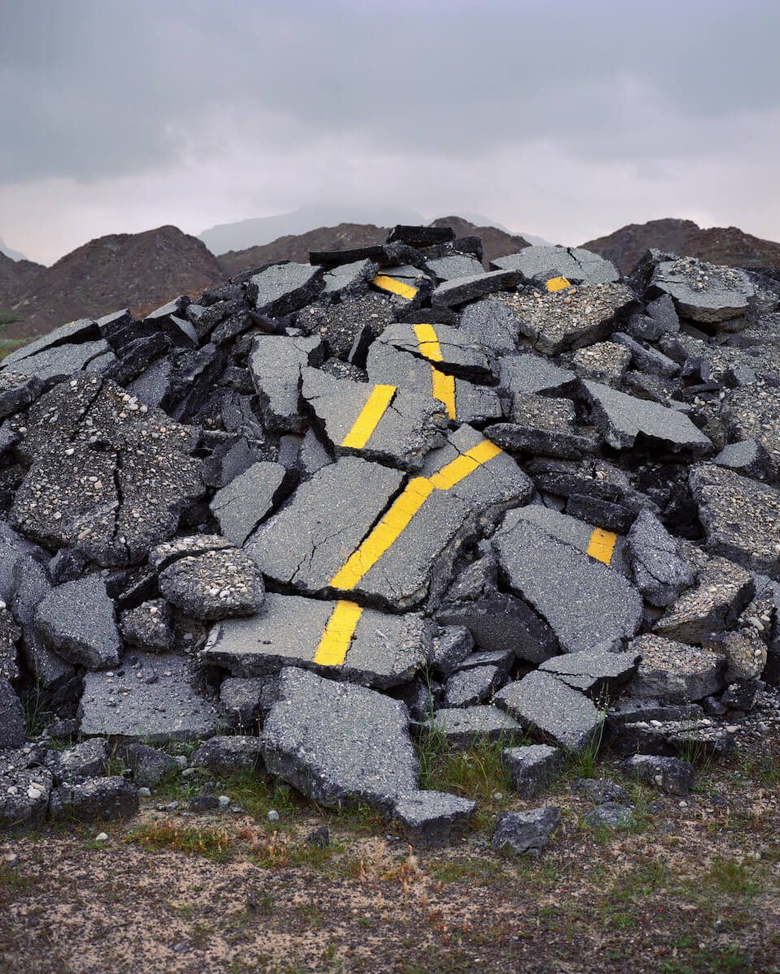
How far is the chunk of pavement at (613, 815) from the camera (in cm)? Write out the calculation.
Opposite edges: (585, 816), (633, 822)
Real size: about 25.3 cm
Size in the image = sqrt((633 - 585)^2 + (822 - 816)^2) = 48 px
Focal length: about 740 px
Distance from the camera = focal length * real size / size in the image = 740 * 25.3 / 48 = 390.0 cm
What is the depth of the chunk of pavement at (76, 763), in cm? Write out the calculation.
Opposite edges: (45, 763), (109, 750)
Real size: about 36.6 cm
Size in the image = sqrt((109 - 45)^2 + (763 - 750)^2) = 65 px
Distance from the camera = focal length * real size / size in the image = 740 * 36.6 / 65 = 416.7 cm
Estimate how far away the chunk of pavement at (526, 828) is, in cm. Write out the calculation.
Opposite edges: (494, 833), (559, 825)
Real size: about 32.2 cm
Size in the image = sqrt((559 - 494)^2 + (833 - 825)^2) = 65 px
Distance from the camera = focal length * real size / size in the image = 740 * 32.2 / 65 = 366.6 cm
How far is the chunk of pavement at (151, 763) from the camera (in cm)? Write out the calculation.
Opposite edges: (124, 763), (177, 763)
Real size: about 30.2 cm
Size in the image = 177 - 124 = 53 px
Distance from the camera = focal length * real size / size in the image = 740 * 30.2 / 53 = 421.7 cm
